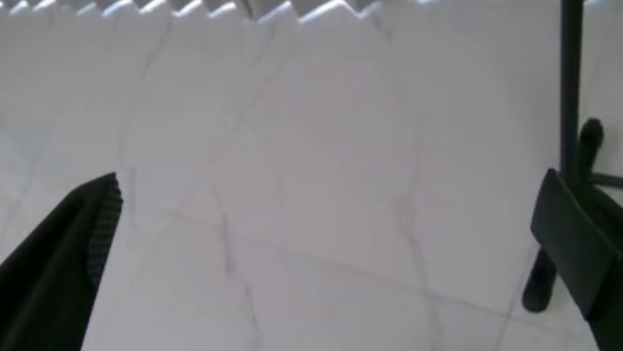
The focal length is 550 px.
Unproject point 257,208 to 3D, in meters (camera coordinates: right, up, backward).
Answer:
(-0.126, -0.078, -1.269)

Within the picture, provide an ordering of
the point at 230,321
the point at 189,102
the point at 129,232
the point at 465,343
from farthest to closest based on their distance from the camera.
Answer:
1. the point at 189,102
2. the point at 129,232
3. the point at 230,321
4. the point at 465,343

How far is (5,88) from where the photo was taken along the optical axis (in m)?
2.04

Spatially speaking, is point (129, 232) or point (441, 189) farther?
point (129, 232)

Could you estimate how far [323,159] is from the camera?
1.29m

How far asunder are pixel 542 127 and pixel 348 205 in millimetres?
429

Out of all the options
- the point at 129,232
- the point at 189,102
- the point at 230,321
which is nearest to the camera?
the point at 230,321

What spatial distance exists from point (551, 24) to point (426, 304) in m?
0.74

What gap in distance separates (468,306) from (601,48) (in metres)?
0.67

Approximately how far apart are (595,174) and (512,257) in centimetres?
22.1

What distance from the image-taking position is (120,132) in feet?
5.32

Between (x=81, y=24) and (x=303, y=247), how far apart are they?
4.893ft

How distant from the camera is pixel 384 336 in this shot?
0.98m

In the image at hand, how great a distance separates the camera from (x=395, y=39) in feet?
4.78

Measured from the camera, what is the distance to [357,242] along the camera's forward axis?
112.7 cm

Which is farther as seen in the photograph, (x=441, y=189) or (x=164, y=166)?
(x=164, y=166)

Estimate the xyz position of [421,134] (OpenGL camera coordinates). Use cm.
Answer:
(24.3, 9.0, -124.2)

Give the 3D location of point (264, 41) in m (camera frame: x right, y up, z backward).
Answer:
(-0.142, 0.396, -1.645)

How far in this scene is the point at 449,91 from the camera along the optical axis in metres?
1.29

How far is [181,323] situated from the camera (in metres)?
1.14

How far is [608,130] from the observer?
1.10 metres

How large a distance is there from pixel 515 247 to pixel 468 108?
14.34 inches

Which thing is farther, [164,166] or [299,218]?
[164,166]
